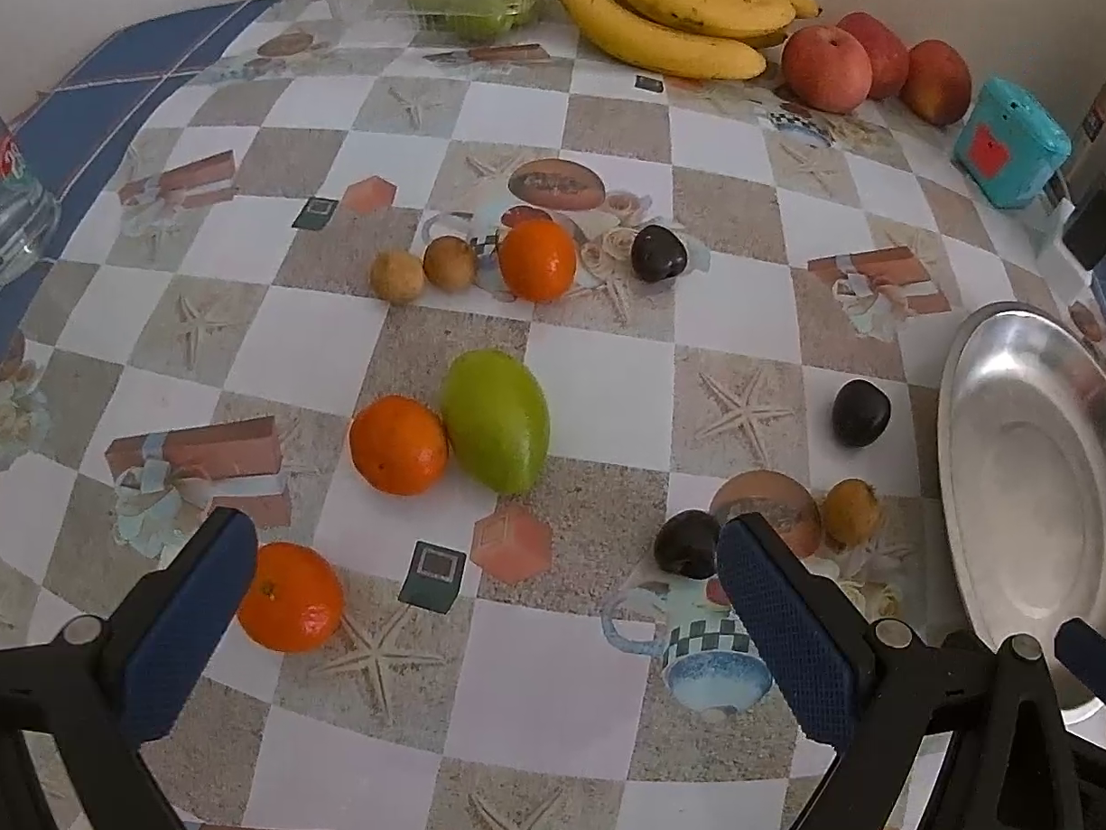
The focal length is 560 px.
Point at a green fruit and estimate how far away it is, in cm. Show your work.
Pixel: (496, 408)
Endpoints: (475, 350), (520, 492)
Apparent span = sqrt((520 - 475)^2 + (492 - 350)^2) = 149 px
Real span: about 5.5 cm
Distance = focal length * real span / apparent span = 560 * 5.5 / 149 = 20.7 cm
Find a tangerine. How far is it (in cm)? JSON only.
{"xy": [290, 608], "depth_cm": 16.1}
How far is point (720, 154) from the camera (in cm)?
30.9
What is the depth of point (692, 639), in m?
0.17
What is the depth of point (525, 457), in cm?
19.4
